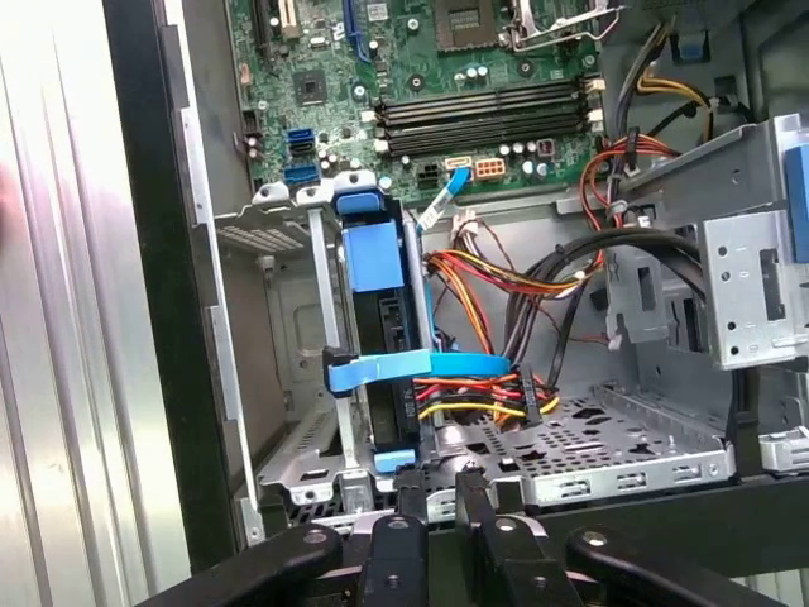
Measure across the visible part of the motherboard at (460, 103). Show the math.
Real size ≈ 24.4 cm
Endpoints: (240, 103), (599, 103)
Size in pixels = 599 − 240 = 359 px
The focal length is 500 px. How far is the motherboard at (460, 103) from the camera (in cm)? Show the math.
Depth = focal length × real size / size in pixels = 500 × 24.4 / 359 = 34.0 cm
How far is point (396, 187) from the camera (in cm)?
34.7
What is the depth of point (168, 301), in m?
0.188
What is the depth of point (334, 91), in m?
0.346
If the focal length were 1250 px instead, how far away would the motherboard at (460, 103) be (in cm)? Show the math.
Depth = focal length × real size / size in pixels = 1250 × 24.4 / 359 = 85.0 cm
